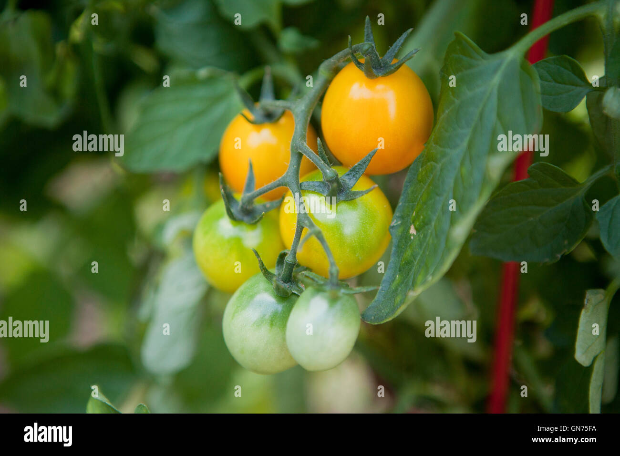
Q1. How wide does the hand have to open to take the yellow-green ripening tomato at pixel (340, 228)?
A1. Something like 2.8 cm.

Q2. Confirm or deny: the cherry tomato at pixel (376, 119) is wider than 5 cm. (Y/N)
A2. N

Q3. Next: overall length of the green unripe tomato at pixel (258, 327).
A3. Approximately 2.4 cm.

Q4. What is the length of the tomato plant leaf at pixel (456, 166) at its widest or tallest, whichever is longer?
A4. 7.0 cm or so.

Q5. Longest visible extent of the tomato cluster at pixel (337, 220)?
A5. Around 8.6 cm, longest side.

